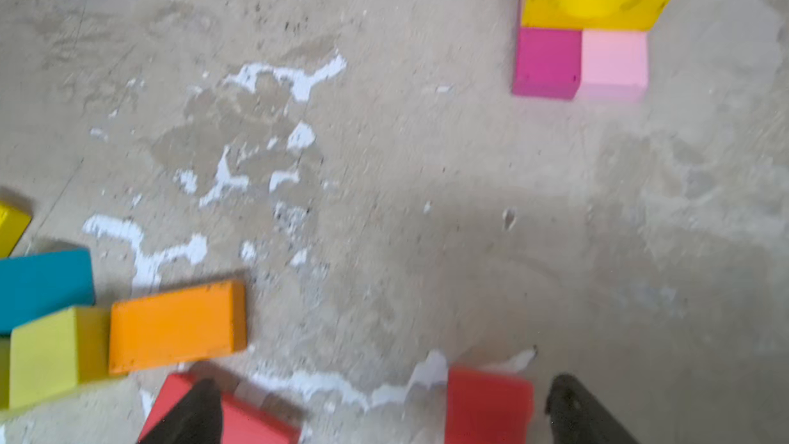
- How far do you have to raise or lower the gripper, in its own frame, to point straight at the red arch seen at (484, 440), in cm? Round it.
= down 7
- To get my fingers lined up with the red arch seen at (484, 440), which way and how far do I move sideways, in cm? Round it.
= right 4
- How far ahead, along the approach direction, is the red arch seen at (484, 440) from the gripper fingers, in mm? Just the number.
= 36
